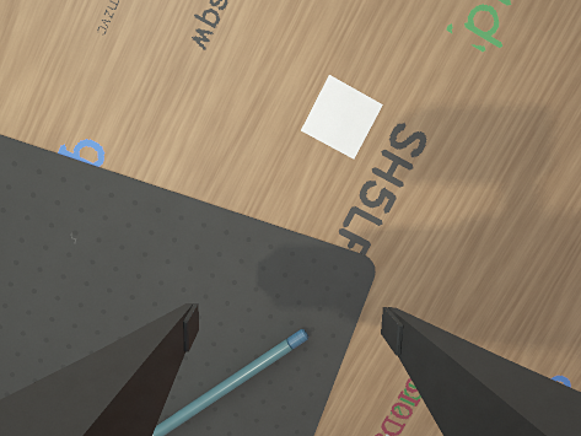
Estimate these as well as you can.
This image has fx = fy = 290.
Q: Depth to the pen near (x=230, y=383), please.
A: The depth is 17.0 centimeters.
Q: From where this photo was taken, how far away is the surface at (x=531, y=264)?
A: The depth is 19.0 centimeters.
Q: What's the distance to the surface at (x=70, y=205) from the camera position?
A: 15.6 centimeters or so.
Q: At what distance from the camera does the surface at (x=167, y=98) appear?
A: 15.7 centimeters.
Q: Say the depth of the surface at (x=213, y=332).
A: Its depth is about 17.2 centimeters.
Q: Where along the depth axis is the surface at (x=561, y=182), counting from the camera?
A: I'd say 18.6 centimeters.
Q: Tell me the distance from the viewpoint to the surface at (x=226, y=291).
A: Looks like 17.0 centimeters.
